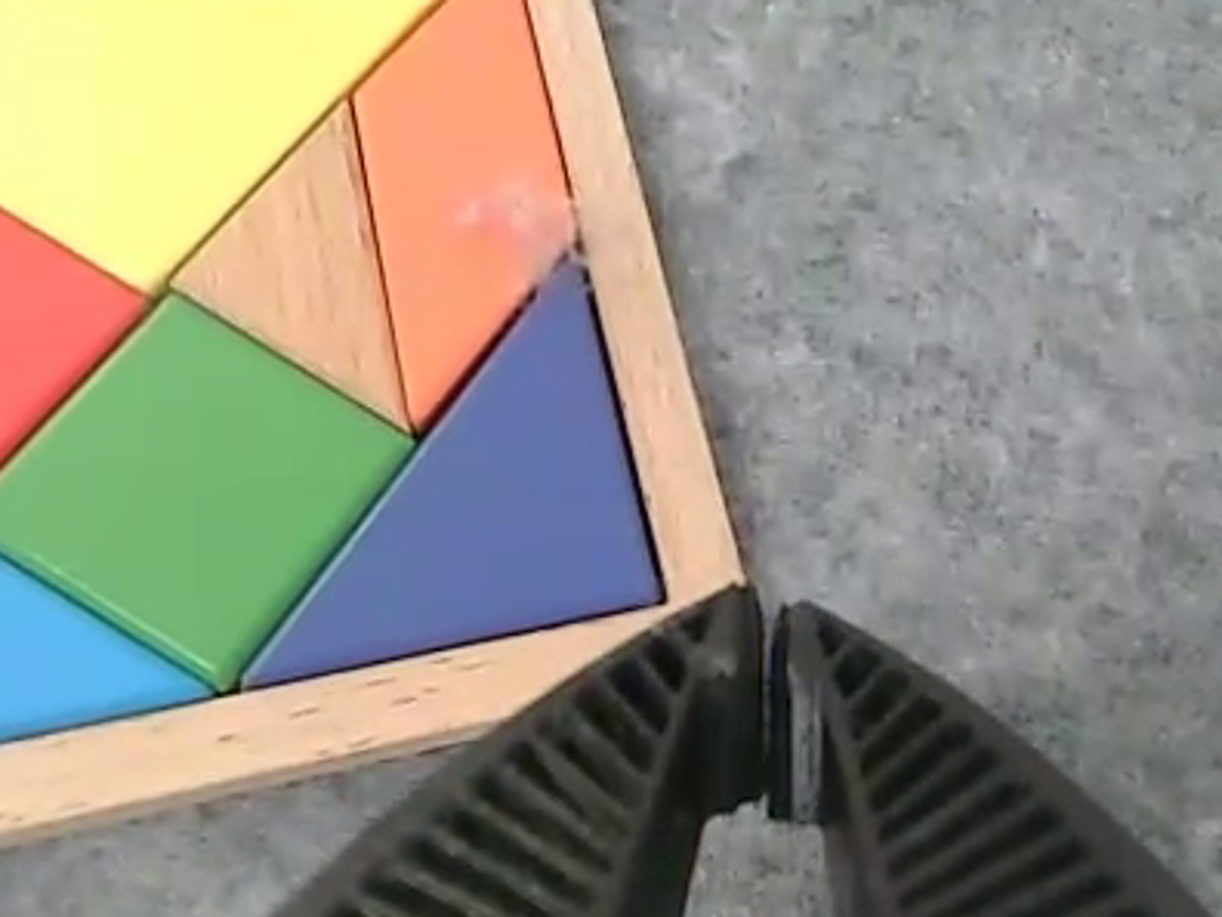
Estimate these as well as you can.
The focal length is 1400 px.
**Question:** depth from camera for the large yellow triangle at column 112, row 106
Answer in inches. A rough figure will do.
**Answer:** 7

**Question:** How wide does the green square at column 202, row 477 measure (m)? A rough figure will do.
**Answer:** 0.04

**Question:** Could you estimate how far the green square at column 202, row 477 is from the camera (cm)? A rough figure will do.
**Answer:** 17

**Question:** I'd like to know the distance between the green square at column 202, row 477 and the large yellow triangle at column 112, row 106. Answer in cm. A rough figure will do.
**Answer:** 6

